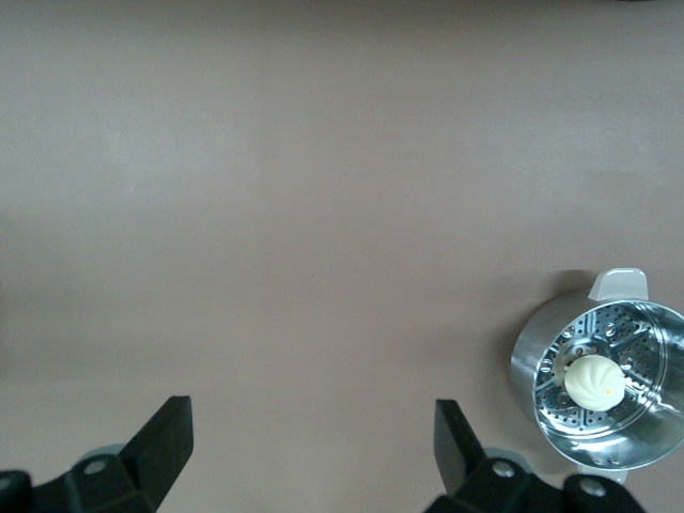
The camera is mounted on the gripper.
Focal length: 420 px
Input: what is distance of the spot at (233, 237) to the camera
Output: Close to 58 centimeters.
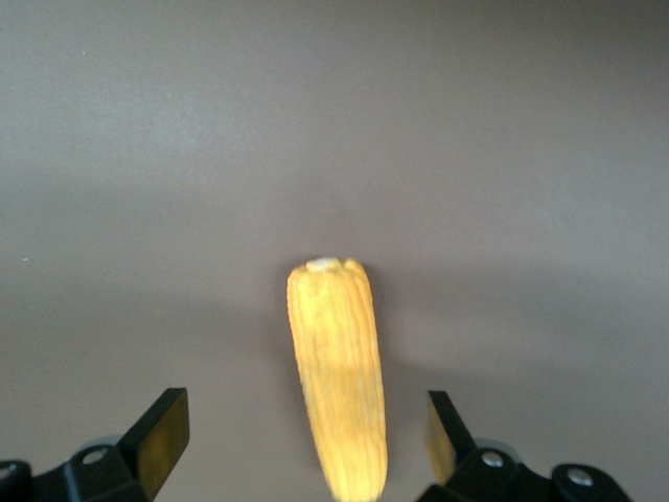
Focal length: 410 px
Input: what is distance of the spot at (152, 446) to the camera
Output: Close to 12 centimeters.
